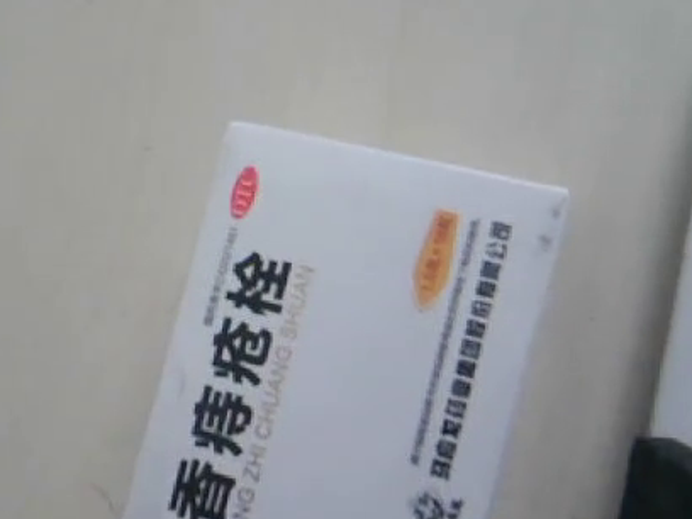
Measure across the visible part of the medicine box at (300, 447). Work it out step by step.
Actual span ≈ 5.4 cm
Endpoints: (153, 410), (492, 496)
Span in pixels = √((492 - 153)² + (496 - 410)²) = 350 px
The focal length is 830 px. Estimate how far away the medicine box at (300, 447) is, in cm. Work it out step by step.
Depth = focal length × actual span / span in pixels = 830 × 5.4 / 350 = 12.8 cm
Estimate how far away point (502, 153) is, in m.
0.165
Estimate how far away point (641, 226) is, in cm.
15.6
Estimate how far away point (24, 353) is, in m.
0.185
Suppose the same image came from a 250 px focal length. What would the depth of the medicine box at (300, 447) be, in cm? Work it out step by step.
Depth = focal length × actual span / span in pixels = 250 × 5.4 / 350 = 3.9 cm
